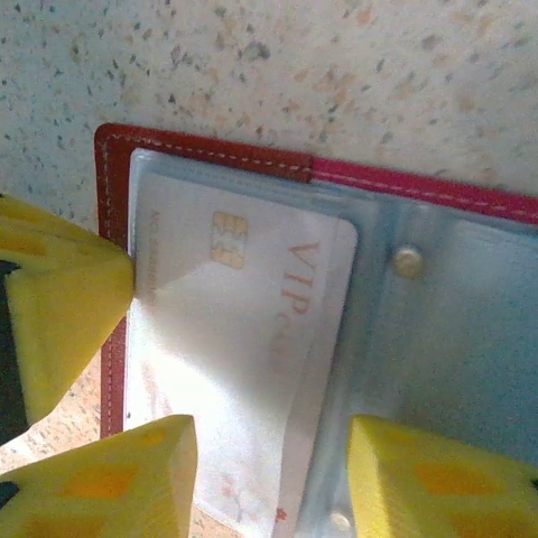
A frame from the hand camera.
What is the lateral distance, with direction, from the gripper tips to the thin credit card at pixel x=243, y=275? Use centimetres.
=> It's 0.6 centimeters to the left.
How much distance separates the camera from the thin credit card? Use centimetres.
=> Its depth is about 9.9 centimeters.
